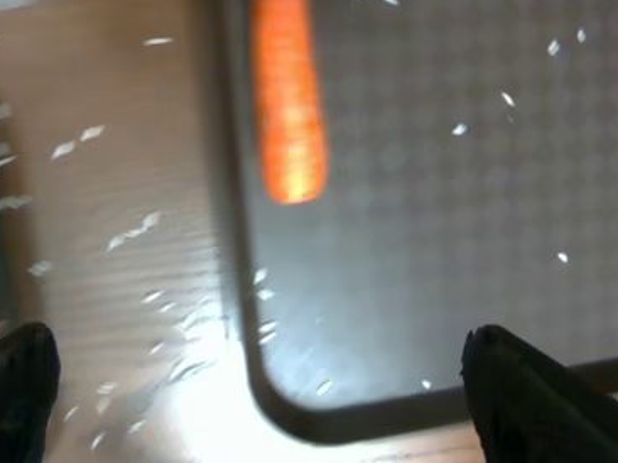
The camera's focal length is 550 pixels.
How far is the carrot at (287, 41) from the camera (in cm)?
23.7
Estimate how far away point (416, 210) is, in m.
0.271
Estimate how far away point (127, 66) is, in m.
0.246
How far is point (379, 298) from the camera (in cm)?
27.5
